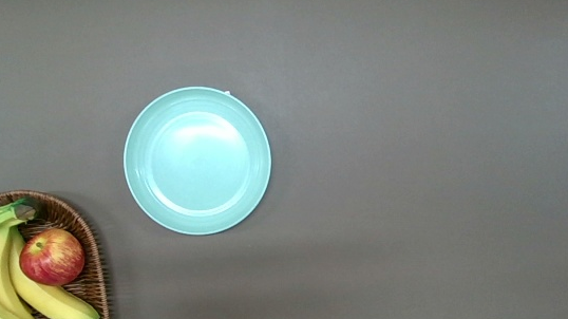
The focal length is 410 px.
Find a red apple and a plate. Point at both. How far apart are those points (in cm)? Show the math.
Red apple: pixel (54, 256), depth ≈ 52.6 cm
Plate: pixel (196, 155), depth ≈ 56.7 cm
Difference in the image plane ≈ 22.4 cm
Depth difference = 56.7 - 52.6 = 4.1 cm
Total distance = √(difference in the image plane² + depth difference²) = √(22.4² + 4.1²) = 22.8 cm
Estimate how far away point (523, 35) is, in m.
0.547
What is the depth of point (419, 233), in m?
0.575
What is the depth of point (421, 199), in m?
0.570
